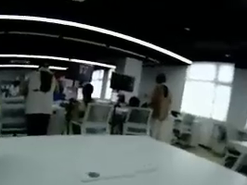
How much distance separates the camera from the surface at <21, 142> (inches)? 33.1 inches.
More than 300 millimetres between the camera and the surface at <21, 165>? Yes.
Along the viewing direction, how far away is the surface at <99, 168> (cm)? 63.0 centimetres.
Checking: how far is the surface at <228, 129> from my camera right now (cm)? 427.8 centimetres.
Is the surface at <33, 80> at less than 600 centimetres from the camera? Yes.
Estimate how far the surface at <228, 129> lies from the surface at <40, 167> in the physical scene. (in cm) 469.0 centimetres.
